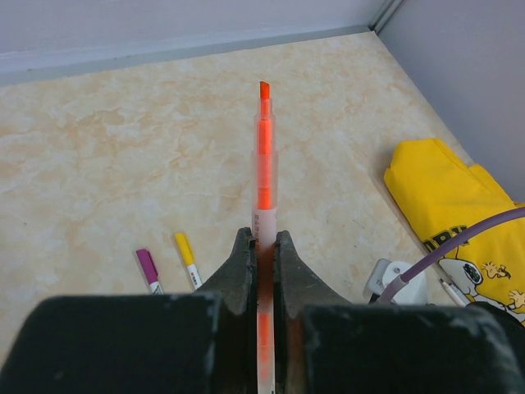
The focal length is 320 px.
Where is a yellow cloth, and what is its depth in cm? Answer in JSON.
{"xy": [444, 196], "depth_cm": 52.9}
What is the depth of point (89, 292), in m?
0.34
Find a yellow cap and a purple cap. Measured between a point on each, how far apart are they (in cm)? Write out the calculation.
Yellow cap: at (181, 240), depth ≈ 39.0 cm
Purple cap: at (143, 254), depth ≈ 36.8 cm
Offset in the image plane ≈ 4.1 cm
Depth offset = 39.0 - 36.8 = 2.2 cm
Total distance = √(offset in the image plane² + depth offset²) = √(4.1² + 2.2²) = 4.7 cm
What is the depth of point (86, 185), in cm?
38.6
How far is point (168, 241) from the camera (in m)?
0.39
